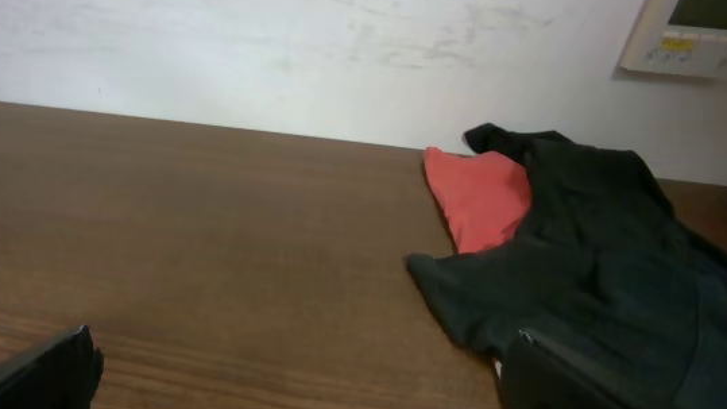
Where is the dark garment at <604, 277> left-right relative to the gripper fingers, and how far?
Right 22.1 centimeters.
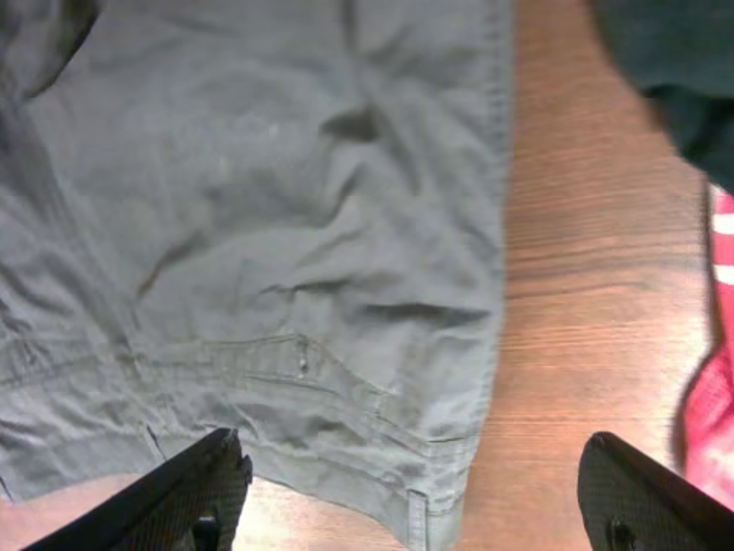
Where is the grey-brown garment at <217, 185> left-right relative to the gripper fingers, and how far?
Left 11.2 centimeters.
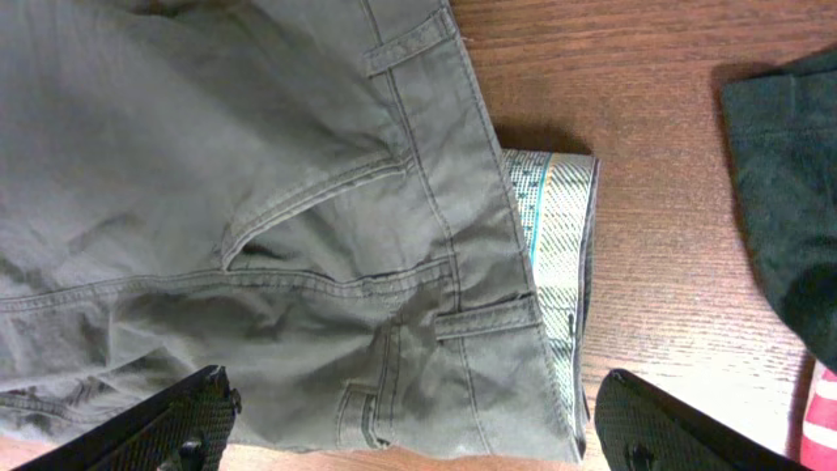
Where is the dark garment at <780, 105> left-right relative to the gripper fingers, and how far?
Right 14.9 centimeters.
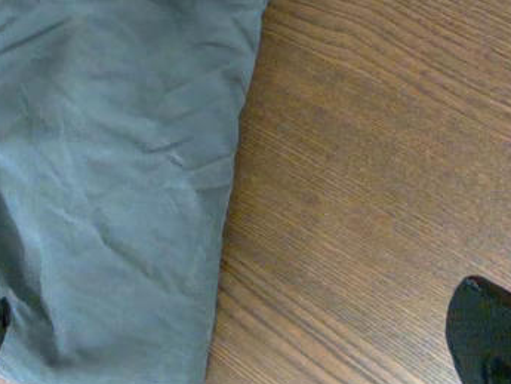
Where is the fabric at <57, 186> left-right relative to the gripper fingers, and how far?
Left 9.7 centimeters.
